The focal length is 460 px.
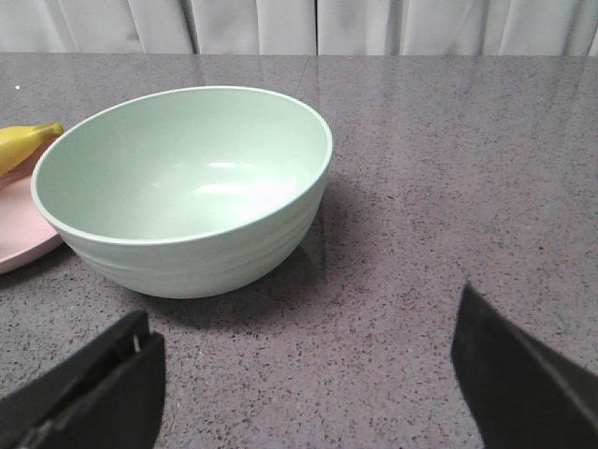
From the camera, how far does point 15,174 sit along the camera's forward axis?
0.47 metres

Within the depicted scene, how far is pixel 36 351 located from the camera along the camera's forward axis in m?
0.30

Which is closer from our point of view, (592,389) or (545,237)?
(592,389)

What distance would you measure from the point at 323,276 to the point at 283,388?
0.10m

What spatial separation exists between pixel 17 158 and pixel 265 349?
32.7 cm

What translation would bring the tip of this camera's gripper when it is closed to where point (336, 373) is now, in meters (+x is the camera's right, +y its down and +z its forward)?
(0.022, 0.066, 0.166)

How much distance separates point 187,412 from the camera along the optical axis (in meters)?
0.27

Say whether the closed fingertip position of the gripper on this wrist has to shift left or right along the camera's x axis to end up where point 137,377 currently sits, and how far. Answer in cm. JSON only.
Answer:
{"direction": "left", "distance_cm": 3.7}

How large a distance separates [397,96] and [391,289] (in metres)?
0.33

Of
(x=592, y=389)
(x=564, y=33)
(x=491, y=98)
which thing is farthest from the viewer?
(x=564, y=33)

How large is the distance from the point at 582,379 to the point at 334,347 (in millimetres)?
228

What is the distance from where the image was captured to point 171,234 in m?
0.37

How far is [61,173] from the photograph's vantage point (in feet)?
1.05

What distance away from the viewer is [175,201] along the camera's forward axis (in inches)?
15.63

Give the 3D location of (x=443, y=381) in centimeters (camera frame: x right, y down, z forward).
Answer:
(8.8, 9.9, 27.5)

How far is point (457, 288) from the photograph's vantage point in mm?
331

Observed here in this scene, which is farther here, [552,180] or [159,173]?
[552,180]

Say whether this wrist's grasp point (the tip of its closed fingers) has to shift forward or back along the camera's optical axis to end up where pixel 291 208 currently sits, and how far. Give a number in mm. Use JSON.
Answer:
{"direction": "forward", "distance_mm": 145}

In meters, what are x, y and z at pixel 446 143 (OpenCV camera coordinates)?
(0.159, -0.074, 0.488)

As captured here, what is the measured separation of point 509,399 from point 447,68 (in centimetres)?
62.6

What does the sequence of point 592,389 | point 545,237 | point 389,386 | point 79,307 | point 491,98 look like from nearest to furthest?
1. point 592,389
2. point 389,386
3. point 79,307
4. point 545,237
5. point 491,98

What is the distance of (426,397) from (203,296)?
147 mm

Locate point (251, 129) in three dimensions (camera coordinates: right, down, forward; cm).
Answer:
(-3.8, -7.3, 39.7)

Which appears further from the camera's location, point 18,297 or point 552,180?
point 552,180

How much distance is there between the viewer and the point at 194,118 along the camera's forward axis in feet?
1.31

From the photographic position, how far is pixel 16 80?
2.231 ft

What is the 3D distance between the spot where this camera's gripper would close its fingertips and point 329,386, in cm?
17.5
